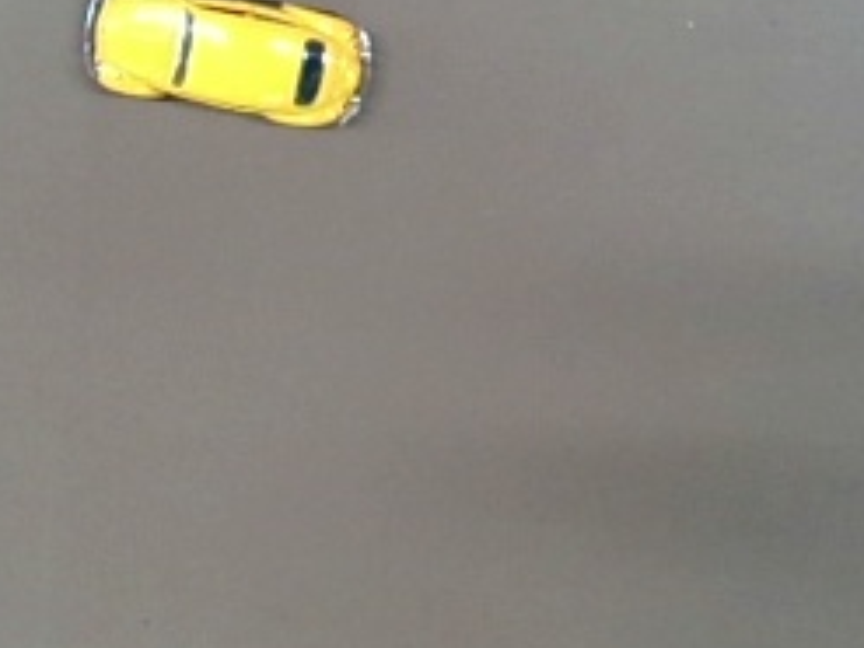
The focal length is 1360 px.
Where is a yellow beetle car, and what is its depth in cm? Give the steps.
Location: (246, 54)
Endpoints: (84, 24), (369, 79)
Size in pixels = √((369 − 84)² + (79 − 24)²) = 290 px
Physical size ≈ 11.4 cm
Distance from the camera = focal length × physical size / size in pixels = 1360 × 11.4 / 290 = 53.5 cm
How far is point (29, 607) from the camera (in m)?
0.60
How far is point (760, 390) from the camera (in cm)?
57.9
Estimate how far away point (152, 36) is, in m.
0.52
